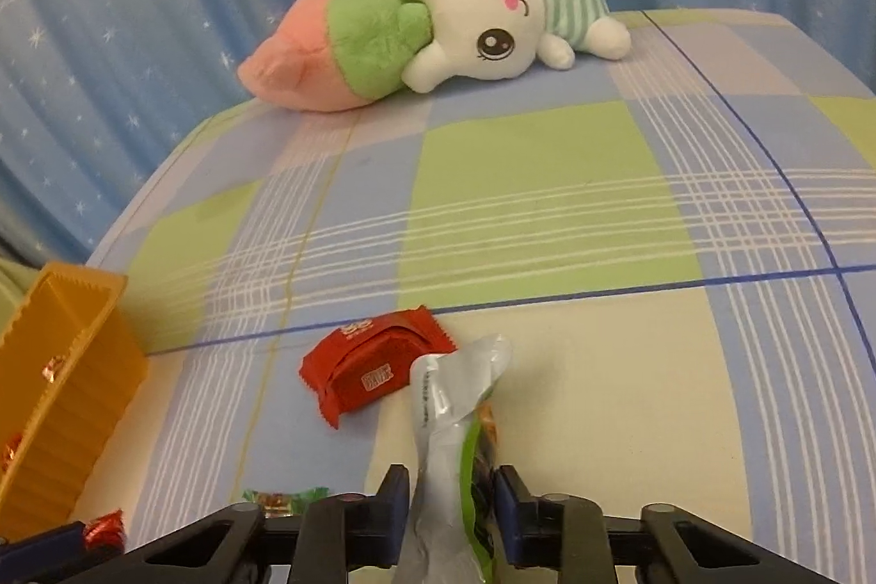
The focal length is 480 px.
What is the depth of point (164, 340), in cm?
29.3
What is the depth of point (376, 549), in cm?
9.2
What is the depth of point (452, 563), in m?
0.118
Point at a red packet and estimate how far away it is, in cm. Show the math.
Pixel: (358, 362)
Edges: (315, 391), (433, 318)
Apparent size = √((433 − 315)² + (391 − 318)²) = 139 px
Physical size ≈ 6.2 cm
Distance from the camera = focal length × physical size ÷ apparent size = 480 × 6.2 ÷ 139 = 21.4 cm
